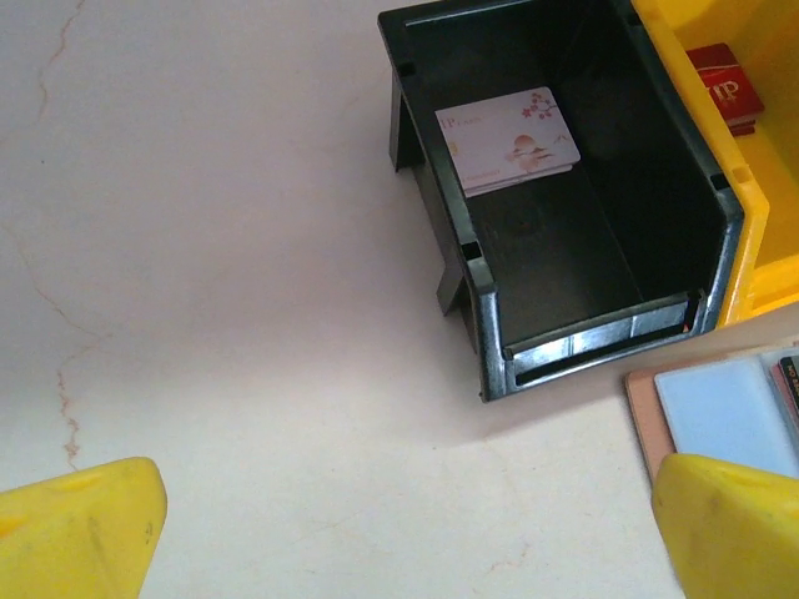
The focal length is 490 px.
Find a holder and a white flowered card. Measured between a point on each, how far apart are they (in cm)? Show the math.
Holder: pixel (724, 418), depth ≈ 24.6 cm
White flowered card: pixel (508, 137), depth ≈ 28.7 cm
Offset in the image plane ≈ 18.4 cm
Depth offset = 28.7 - 24.6 = 4.1 cm
Distance = sqrt(offset in the image plane^2 + depth offset^2) = sqrt(18.4^2 + 4.1^2) = 18.9 cm
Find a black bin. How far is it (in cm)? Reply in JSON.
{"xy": [562, 225], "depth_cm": 27.9}
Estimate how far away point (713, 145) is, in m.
0.208
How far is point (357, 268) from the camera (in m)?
0.270
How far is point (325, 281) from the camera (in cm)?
26.8
